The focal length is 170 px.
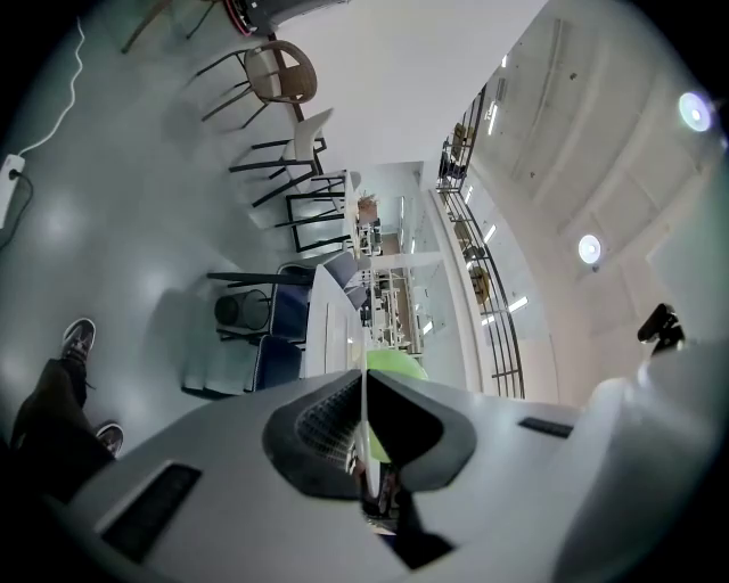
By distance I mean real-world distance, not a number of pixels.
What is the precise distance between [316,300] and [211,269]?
2.516 ft

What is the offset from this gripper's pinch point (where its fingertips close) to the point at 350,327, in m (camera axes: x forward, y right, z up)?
(1.041, -0.109, -0.229)

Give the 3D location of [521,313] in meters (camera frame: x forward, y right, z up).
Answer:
(3.926, 4.497, -0.797)

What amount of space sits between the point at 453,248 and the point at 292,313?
3670 mm

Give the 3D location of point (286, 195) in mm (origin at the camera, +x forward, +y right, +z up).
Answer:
(1653, -856, 993)

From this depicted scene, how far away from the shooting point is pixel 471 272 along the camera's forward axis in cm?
385.3

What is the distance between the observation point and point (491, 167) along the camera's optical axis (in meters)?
4.777

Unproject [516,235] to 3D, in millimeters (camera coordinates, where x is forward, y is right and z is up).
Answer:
(3652, 4083, 1379)

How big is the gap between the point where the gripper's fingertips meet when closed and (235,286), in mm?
1187

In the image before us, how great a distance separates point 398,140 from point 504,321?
3.979 metres

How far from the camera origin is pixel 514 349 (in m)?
2.694

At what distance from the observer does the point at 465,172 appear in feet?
13.236

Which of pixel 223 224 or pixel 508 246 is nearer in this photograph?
pixel 223 224

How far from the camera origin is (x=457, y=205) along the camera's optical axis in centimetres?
470.0

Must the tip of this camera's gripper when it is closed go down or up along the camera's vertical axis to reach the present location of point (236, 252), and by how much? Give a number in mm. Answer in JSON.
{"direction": "up", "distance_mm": 292}

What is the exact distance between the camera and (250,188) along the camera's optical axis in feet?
3.745

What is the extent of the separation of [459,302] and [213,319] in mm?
3591

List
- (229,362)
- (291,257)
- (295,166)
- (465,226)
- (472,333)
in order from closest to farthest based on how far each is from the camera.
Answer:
(229,362), (295,166), (291,257), (472,333), (465,226)

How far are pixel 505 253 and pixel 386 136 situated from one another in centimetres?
495.1

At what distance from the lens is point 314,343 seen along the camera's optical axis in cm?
59.0

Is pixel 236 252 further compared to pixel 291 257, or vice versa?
pixel 291 257

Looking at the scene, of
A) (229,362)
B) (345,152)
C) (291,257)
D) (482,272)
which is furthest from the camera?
(482,272)

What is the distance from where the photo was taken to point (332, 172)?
8.748 feet

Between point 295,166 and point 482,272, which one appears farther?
point 482,272

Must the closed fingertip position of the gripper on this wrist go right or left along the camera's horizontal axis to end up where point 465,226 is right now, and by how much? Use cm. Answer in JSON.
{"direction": "right", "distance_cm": 271.1}

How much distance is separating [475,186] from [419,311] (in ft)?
18.438

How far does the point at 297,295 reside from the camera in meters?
1.049
